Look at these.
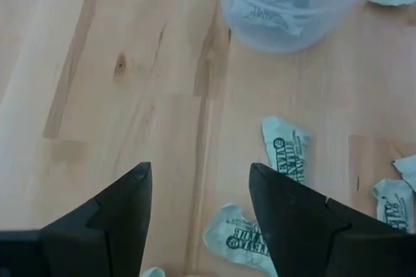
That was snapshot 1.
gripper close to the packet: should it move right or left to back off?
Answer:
Left
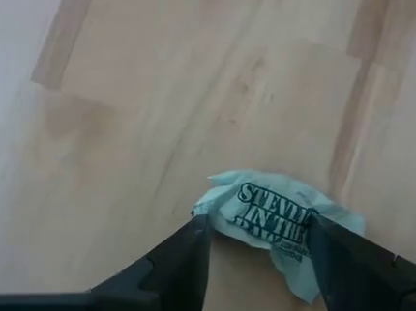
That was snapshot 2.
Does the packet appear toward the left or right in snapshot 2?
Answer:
Right
